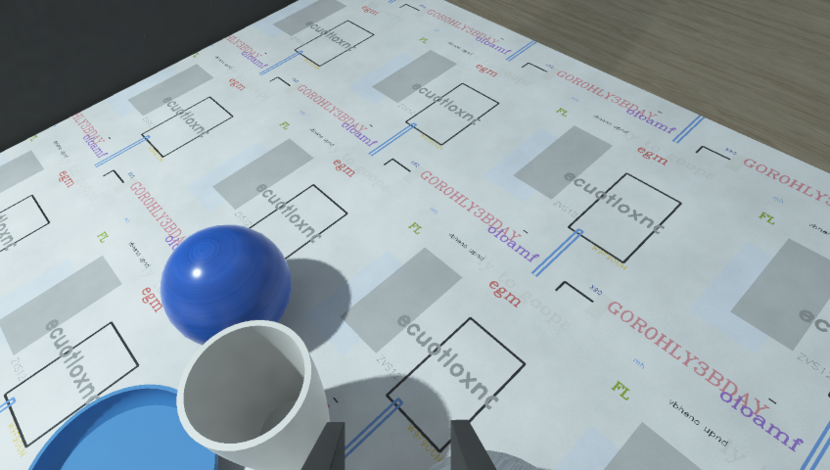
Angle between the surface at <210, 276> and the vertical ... 65°
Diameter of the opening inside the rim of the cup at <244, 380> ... 52 mm
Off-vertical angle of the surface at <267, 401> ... 11°
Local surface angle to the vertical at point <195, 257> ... 81°
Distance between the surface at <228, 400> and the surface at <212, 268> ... 68 mm
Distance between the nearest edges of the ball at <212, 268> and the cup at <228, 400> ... 25 mm
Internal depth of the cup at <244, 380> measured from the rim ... 74 mm
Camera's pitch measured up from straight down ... 38°
